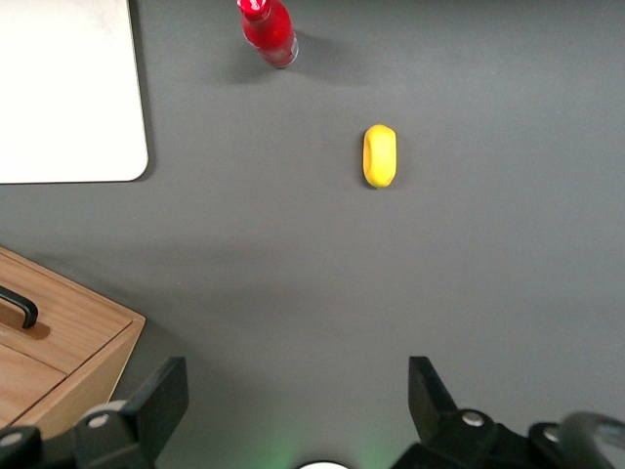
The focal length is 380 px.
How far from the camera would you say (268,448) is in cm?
65.7

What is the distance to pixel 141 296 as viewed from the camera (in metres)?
0.59

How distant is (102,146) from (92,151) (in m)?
0.02

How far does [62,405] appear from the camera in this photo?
414 mm

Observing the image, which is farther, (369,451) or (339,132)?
(369,451)

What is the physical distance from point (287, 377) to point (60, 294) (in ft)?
1.21

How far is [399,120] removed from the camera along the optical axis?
0.52 meters

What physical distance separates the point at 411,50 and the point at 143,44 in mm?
360

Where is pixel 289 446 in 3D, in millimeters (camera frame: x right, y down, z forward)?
(-48, 370, 655)

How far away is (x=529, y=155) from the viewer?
20.80 inches

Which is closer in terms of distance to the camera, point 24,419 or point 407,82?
point 24,419

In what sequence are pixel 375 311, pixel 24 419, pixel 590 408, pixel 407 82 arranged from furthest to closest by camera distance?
pixel 590 408 > pixel 375 311 > pixel 407 82 > pixel 24 419

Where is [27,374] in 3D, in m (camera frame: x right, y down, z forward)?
(-0.319, 0.154, 0.411)

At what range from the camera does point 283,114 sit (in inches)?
20.50

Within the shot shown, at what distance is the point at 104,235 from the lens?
22.35 inches

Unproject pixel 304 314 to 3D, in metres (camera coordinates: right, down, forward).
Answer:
(-0.020, 0.125, 0.594)

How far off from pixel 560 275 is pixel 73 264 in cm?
75.0

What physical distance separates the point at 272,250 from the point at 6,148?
411 millimetres

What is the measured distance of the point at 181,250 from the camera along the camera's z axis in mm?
571

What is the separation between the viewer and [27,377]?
16.05 inches

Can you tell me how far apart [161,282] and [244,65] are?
0.34 metres

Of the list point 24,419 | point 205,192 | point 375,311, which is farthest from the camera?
point 375,311

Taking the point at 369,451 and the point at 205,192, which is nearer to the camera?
the point at 205,192
